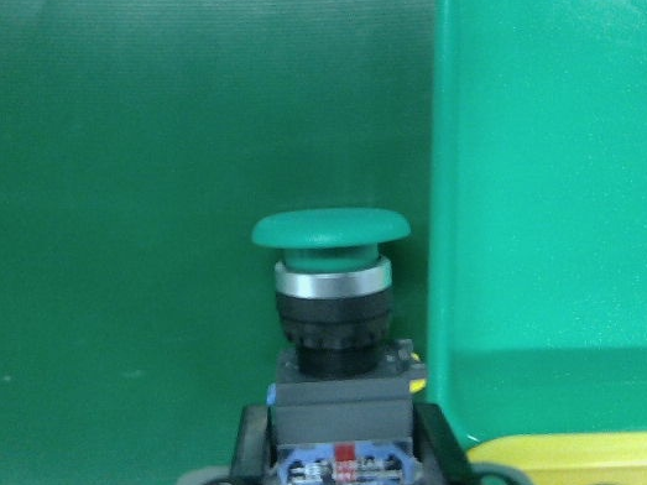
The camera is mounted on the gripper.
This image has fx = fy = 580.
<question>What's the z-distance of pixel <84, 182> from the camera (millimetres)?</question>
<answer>157 millimetres</answer>
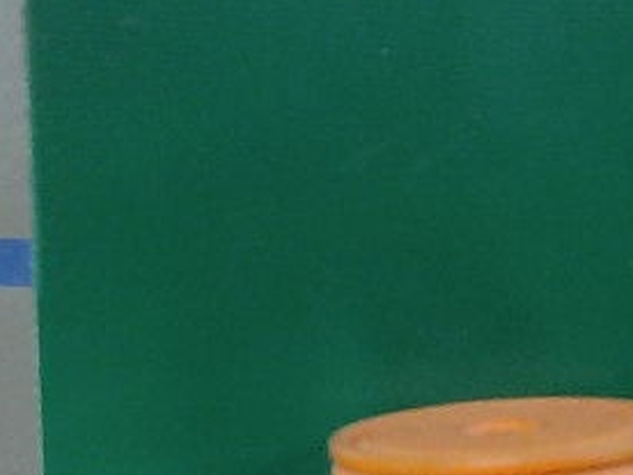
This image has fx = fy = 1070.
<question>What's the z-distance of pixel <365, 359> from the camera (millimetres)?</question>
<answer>156 millimetres</answer>
